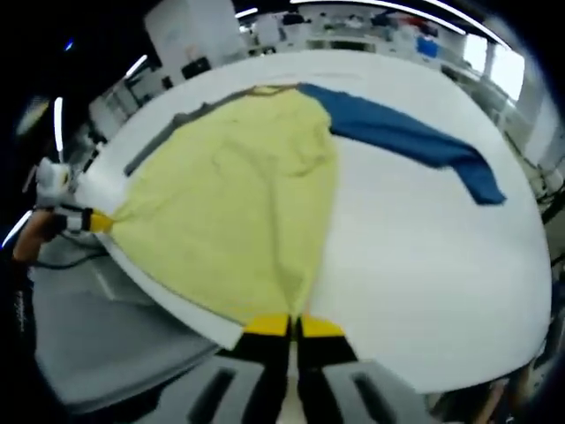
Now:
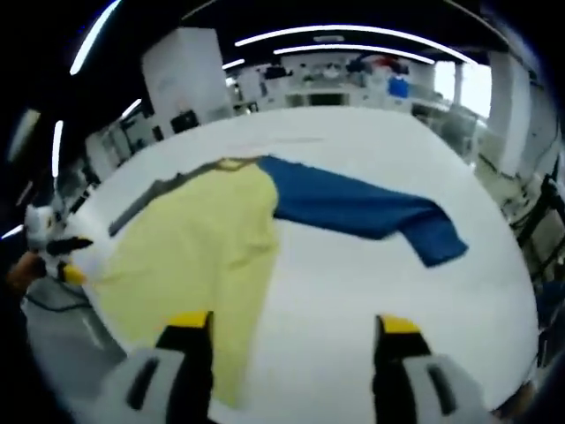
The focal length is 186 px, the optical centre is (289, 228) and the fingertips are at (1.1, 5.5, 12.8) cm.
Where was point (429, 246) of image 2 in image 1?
[478, 186]
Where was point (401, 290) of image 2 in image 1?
[459, 218]
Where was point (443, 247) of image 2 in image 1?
[488, 191]
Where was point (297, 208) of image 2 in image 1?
[353, 128]
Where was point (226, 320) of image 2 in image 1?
[290, 230]
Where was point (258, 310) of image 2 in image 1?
[327, 220]
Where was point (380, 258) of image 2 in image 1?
[436, 186]
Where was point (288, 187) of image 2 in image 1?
[338, 110]
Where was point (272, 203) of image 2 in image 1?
[325, 121]
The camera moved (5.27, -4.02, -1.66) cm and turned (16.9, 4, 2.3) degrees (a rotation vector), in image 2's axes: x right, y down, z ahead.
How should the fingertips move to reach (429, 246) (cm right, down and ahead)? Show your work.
In image 1: (478, 186)
Lens distortion: too large to triangulate
Depth ~ 18.4 cm
Right of the camera ~ 17.5 cm
Down from the camera ~ 2.3 cm
From the fingertips = (right, down, depth) - fingertips = (17.5, 2.3, 18.4) - (1.1, 5.5, 12.8) = (16.4, -3.2, 5.6) cm
Would the fingertips close on that exact spot? no
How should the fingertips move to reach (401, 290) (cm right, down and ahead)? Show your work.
In image 1: (459, 218)
Lens distortion: too large to triangulate
Depth ~ 15.8 cm
Right of the camera ~ 11.4 cm
Down from the camera ~ 6.4 cm
From the fingertips = (right, down, depth) - fingertips = (11.4, 6.4, 15.8) - (1.1, 5.5, 12.8) = (10.3, 0.9, 3.0) cm
Would the fingertips close on that exact spot? no
